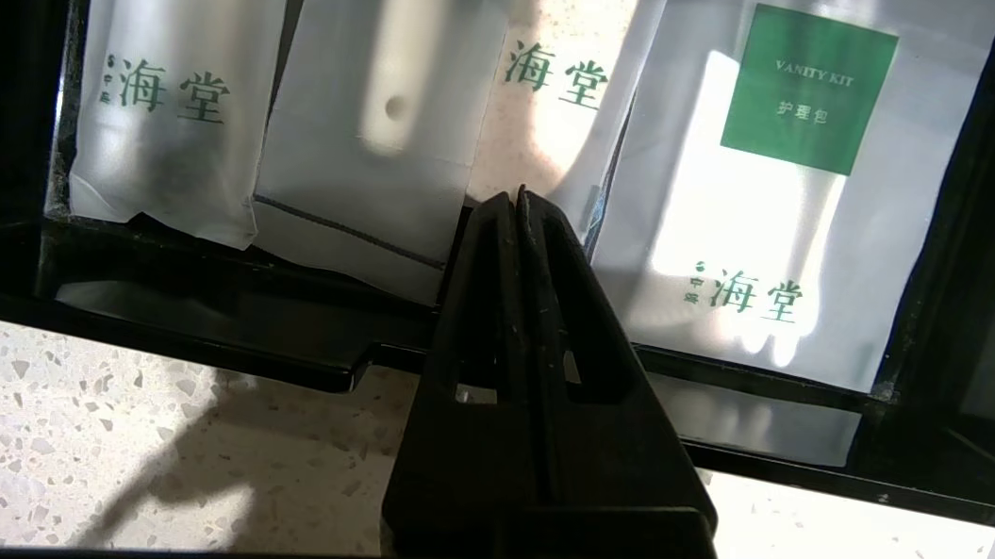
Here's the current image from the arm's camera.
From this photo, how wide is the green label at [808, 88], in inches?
Just about 1.1 in.
